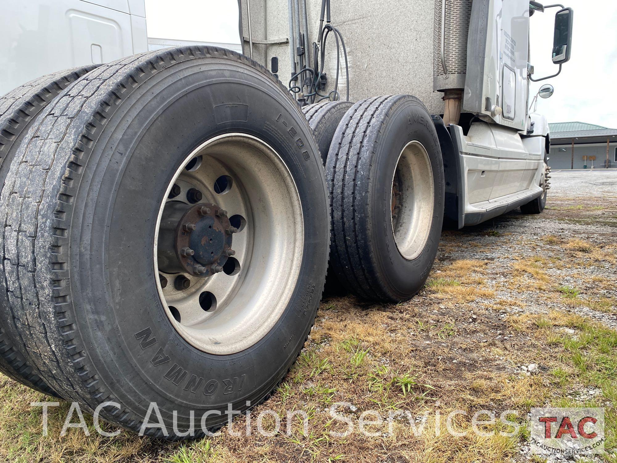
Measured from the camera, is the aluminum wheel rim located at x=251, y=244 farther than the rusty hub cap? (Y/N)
Y
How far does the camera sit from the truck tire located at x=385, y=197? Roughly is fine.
2.3 metres
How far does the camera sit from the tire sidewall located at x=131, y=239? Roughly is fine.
1.3 metres
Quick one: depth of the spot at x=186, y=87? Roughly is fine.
1.4 metres
